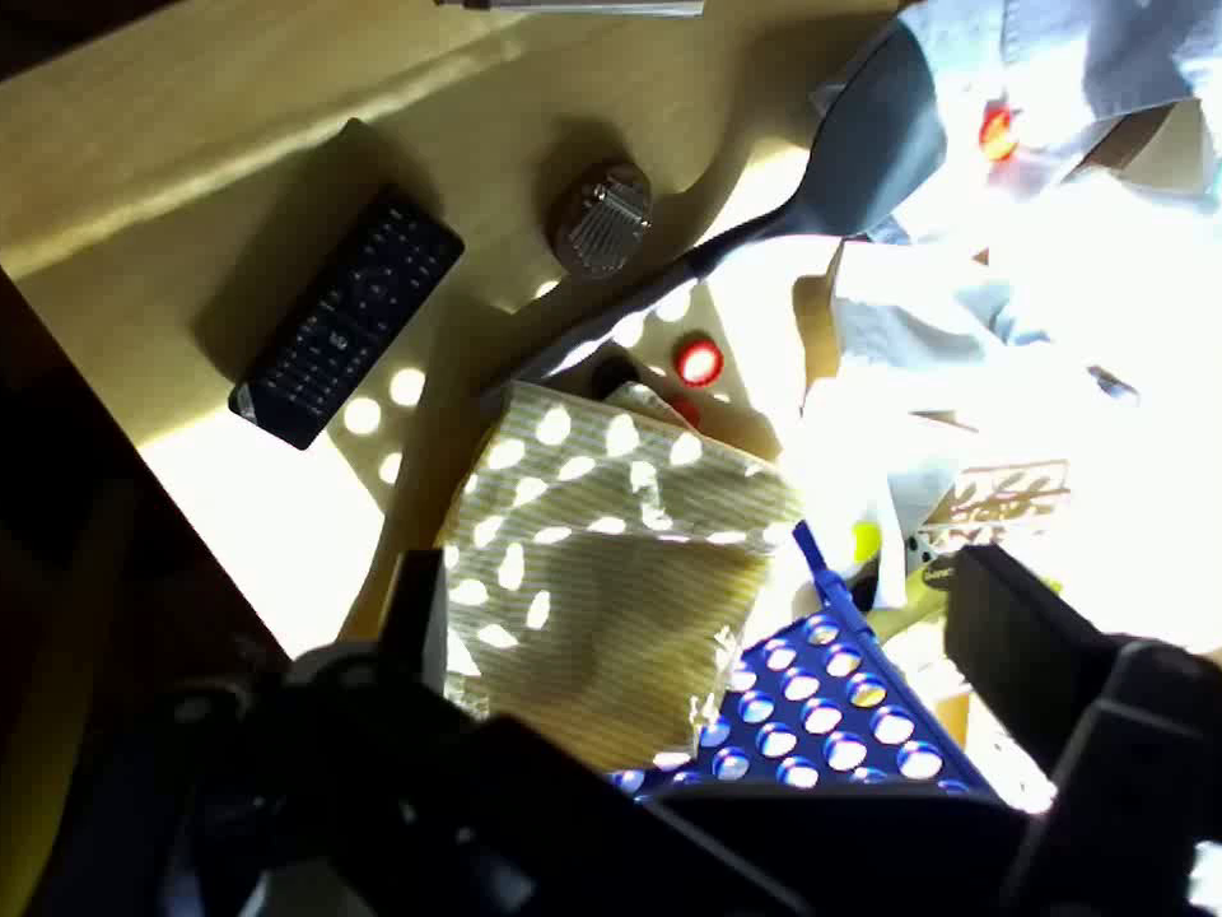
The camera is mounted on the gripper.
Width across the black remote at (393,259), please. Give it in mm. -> Maybe 54 millimeters.
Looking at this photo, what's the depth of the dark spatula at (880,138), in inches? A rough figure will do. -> It's about 20 inches away.
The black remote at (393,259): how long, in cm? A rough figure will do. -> Probably 16 centimeters.
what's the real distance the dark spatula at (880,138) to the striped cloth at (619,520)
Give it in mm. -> I'd say 278 millimeters.
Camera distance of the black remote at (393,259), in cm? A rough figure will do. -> Depth: 51 centimeters.
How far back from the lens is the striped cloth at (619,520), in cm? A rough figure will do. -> The camera is 63 centimeters from the striped cloth at (619,520).
